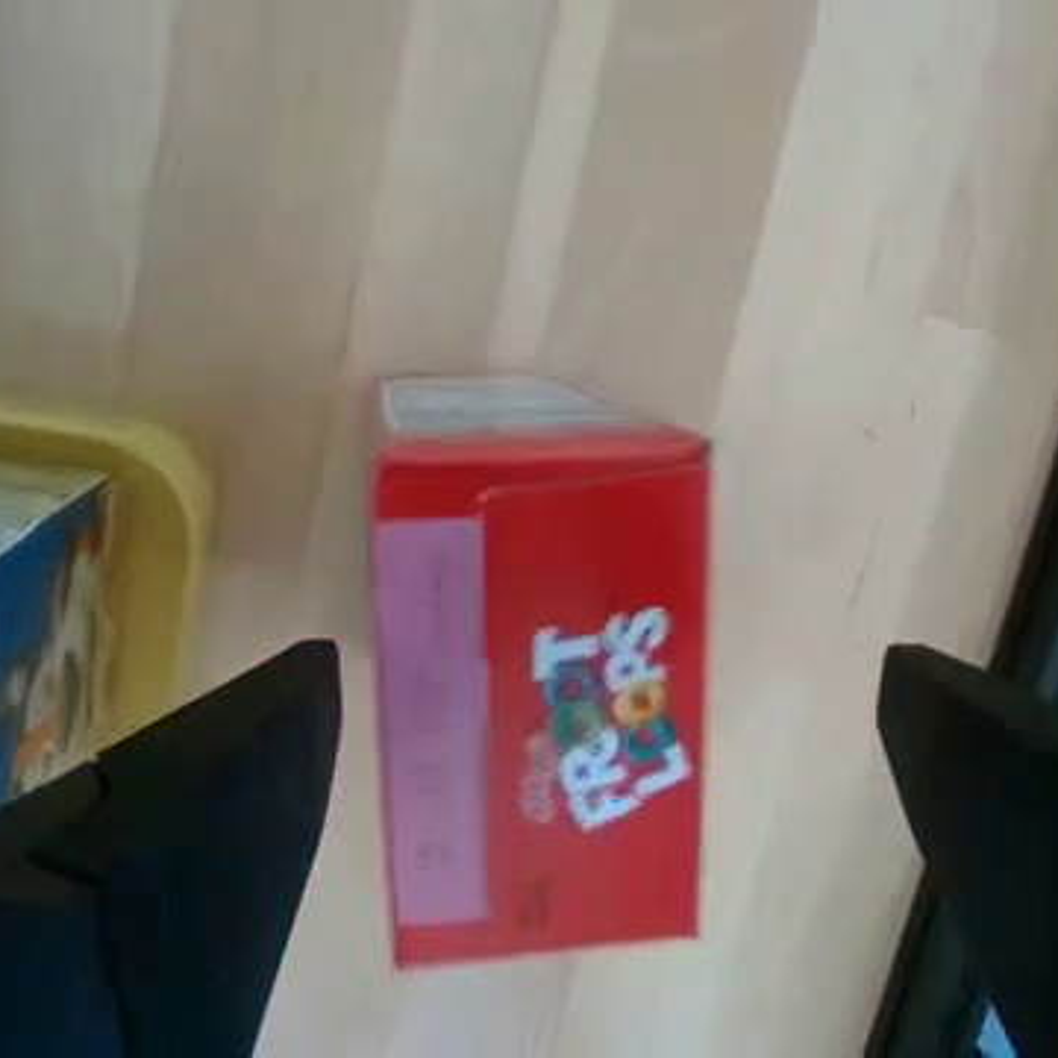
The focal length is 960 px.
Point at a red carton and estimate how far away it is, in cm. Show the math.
Pixel: (539, 495)
Edges: (380, 671), (703, 671)
Span in pixels = 703 - 380 = 323 px
Physical span: about 4.1 cm
Distance from the camera = focal length * physical span / span in pixels = 960 * 4.1 / 323 = 12.2 cm
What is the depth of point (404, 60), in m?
0.212
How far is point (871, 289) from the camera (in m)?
0.241
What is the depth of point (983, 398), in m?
0.252
